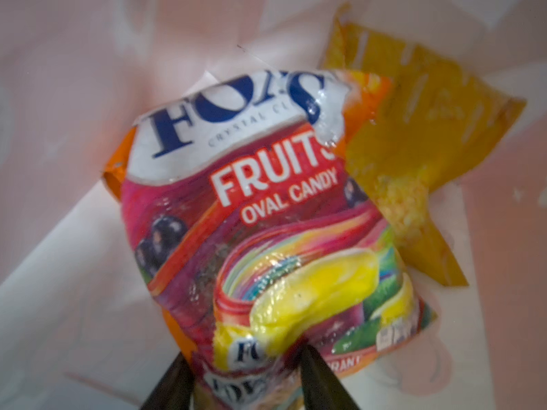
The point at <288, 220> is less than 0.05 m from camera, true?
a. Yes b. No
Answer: b
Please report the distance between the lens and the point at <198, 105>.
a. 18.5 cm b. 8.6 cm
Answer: b
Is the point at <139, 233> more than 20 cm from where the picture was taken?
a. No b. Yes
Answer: a
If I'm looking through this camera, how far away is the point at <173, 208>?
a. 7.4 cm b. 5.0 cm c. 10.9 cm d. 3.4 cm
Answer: a
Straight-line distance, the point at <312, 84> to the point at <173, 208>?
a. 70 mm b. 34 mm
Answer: a
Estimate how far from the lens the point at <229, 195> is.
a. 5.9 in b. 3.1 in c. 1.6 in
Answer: b
